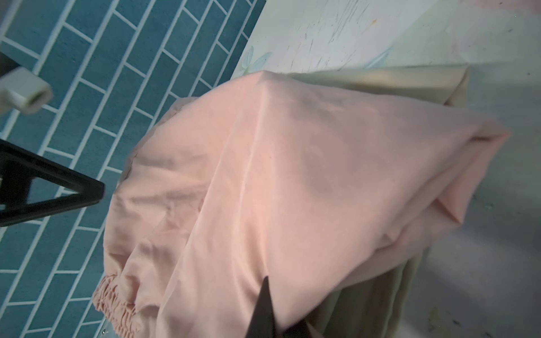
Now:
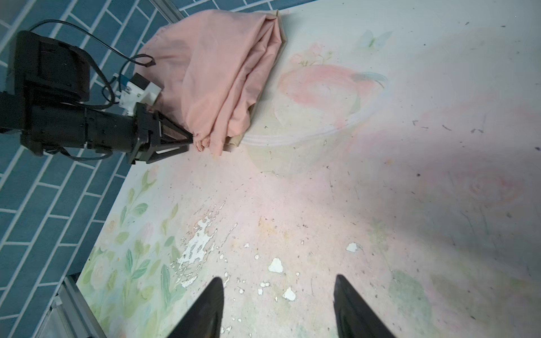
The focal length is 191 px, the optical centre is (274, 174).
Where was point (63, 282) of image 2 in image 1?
hidden
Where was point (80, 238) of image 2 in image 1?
hidden
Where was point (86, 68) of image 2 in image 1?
moved
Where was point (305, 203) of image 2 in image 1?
out of view
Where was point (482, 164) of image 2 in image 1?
out of view
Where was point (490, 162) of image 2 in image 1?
out of view
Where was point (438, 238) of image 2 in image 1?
out of view
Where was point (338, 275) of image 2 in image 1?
out of view
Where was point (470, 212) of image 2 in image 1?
out of view
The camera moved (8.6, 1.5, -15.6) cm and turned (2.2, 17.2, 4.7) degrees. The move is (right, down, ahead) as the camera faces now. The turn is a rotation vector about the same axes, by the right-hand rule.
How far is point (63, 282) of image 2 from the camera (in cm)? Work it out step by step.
In image 1: hidden, so can't triangulate
Depth ≈ 48.1 cm
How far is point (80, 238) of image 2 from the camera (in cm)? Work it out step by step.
In image 1: hidden, so can't triangulate
Depth ≈ 49.4 cm
